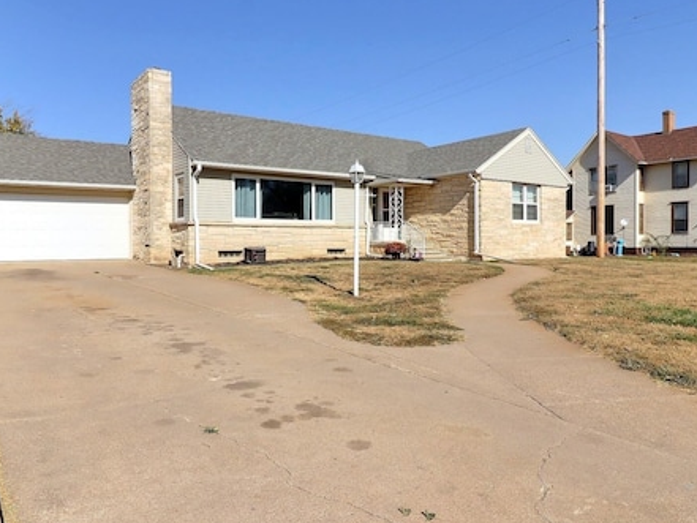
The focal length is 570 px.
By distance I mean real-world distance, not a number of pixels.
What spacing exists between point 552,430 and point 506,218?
20189 millimetres

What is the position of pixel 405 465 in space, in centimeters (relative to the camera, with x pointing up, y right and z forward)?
(-137, 38, 385)

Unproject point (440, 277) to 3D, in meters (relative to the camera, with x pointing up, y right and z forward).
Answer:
(-0.44, 2.51, 15.88)

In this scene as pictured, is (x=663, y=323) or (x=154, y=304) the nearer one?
(x=663, y=323)

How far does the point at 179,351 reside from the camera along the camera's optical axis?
7104 mm

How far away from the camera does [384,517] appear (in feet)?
10.3

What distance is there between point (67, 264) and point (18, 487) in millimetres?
16937

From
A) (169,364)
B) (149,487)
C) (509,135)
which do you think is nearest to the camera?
(149,487)

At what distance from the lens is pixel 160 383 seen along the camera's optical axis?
5701mm

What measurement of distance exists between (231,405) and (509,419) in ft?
7.85

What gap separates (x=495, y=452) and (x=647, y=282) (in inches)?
496

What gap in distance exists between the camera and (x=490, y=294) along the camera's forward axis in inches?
508

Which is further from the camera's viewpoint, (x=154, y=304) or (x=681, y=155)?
(x=681, y=155)

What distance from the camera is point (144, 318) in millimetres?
9441

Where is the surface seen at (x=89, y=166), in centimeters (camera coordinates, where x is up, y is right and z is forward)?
(361, -988, 2141)

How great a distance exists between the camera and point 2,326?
337 inches

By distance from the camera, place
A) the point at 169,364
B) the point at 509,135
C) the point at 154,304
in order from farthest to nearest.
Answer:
1. the point at 509,135
2. the point at 154,304
3. the point at 169,364

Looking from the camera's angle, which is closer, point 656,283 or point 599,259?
point 656,283

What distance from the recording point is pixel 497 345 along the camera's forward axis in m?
7.81

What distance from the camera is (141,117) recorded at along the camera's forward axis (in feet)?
68.5

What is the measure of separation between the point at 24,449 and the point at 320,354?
366cm

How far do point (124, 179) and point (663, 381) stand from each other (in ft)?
65.7

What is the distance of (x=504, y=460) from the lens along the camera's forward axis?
3.97 meters
